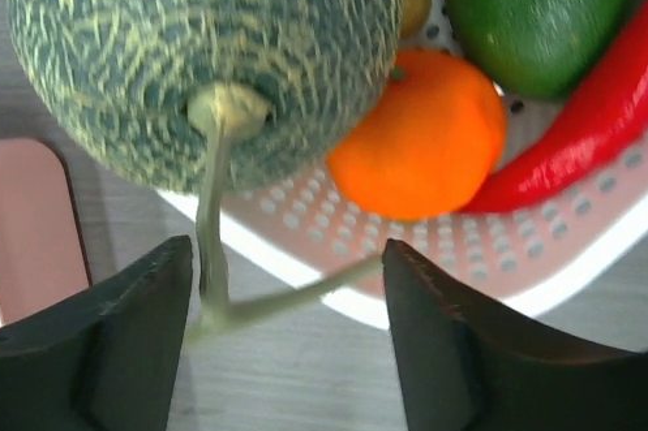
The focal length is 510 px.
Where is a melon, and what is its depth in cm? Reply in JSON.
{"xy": [202, 8], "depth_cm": 11.1}
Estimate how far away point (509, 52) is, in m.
0.18
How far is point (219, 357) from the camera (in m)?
0.33
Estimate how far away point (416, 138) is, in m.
0.19
